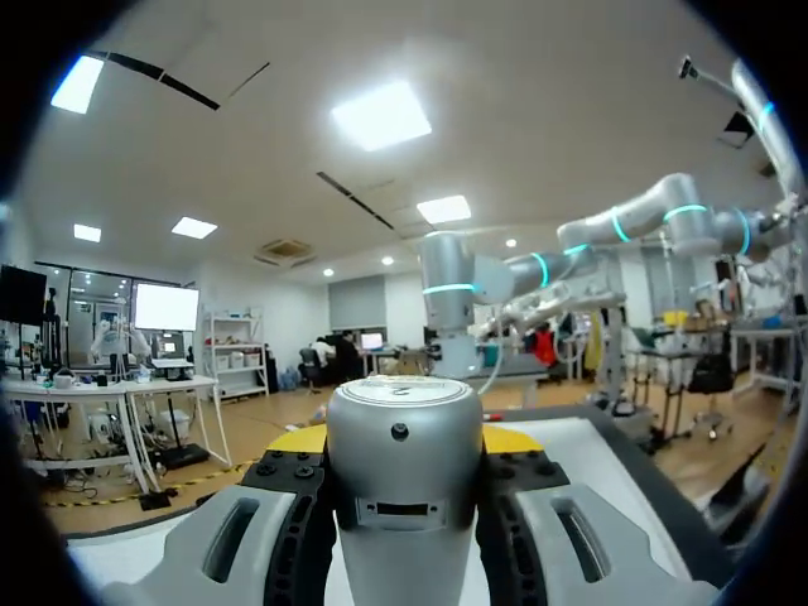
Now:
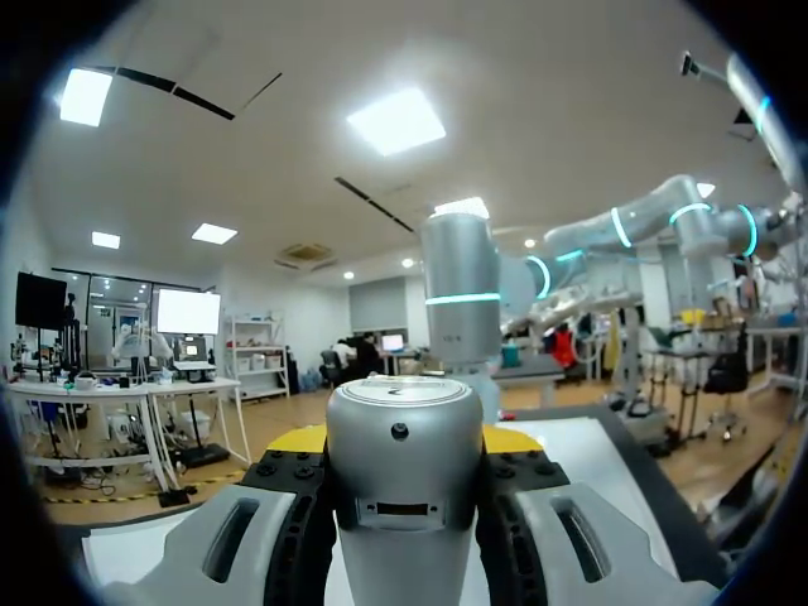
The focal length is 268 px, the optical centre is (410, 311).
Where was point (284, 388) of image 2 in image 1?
[263, 386]
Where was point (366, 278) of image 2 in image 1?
[346, 275]
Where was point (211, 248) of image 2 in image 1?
[191, 242]
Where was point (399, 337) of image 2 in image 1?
[378, 336]
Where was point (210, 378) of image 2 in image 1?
[188, 376]
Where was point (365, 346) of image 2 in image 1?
[344, 344]
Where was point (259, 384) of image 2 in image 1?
[238, 382]
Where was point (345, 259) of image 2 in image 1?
[325, 256]
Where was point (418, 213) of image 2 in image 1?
[400, 211]
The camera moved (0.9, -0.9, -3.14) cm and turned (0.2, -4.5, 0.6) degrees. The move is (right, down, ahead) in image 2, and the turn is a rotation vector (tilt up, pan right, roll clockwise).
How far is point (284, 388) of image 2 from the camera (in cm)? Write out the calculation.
In image 1: (263, 386)
Lens distortion: too large to triangulate
Depth by eye ≈ 454.6 cm
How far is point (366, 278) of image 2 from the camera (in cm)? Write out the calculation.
In image 1: (346, 275)
Lens distortion: small
With the camera's turn undone = (346, 275) rotated by (-0.2, 4.5, -0.6) degrees = (368, 277)
Disparity in x = 368 − 366 = 2 px, too small to triangulate
Depth by eye ≈ 572.4 cm
